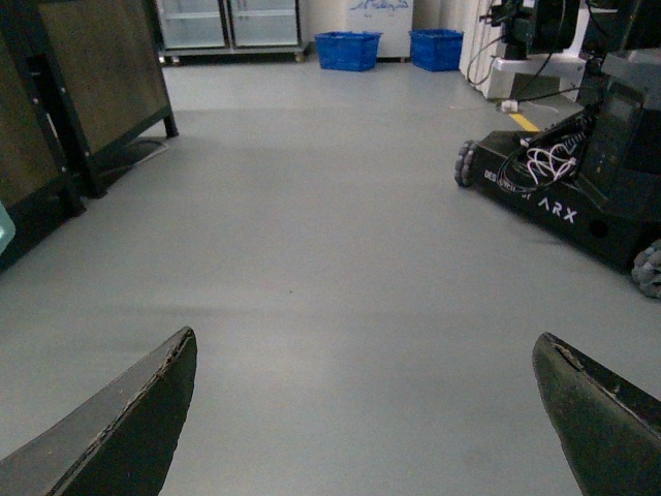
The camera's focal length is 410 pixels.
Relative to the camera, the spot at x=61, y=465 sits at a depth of 2.3 inches.
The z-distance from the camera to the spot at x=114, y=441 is 2.6 inches.
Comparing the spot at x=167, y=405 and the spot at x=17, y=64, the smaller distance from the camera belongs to the spot at x=167, y=405.
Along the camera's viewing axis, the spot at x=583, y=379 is 3.2 inches out.
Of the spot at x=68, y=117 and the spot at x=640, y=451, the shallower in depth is the spot at x=640, y=451.
